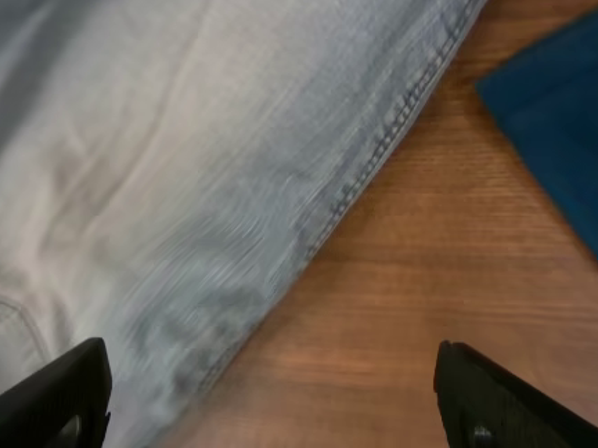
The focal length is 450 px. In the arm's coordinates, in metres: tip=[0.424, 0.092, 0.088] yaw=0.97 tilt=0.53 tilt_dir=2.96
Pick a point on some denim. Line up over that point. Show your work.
Denim: pixel (130, 114)
Going straight down, the gripper lands at: (336, 290)
Gap right in the picture ≈ -0.102 m
Gap up in the picture ≈ 0.082 m
Picture right, in the arm's axes = (cos(yaw), sin(yaw)) = (cos(0.97), sin(0.97)) = (0.565, 0.825)
Picture up, in the arm's axes = (-sin(yaw), cos(yaw)) = (-0.825, 0.565)
Move = gap right * picture right + gap up * picture up = -0.102 * (0.565, 0.825) + 0.082 * (-0.825, 0.565) = (-0.125, -0.038) m
Target = tip + move = (0.424, 0.092) + (-0.125, -0.038) = (0.299, 0.054) m
Length of the move = sqrt((-0.125)^2 + (-0.038)^2) = 0.131 m
Lined up to begin with (within 0.02 m)? 0.131 >= 0.02, so no
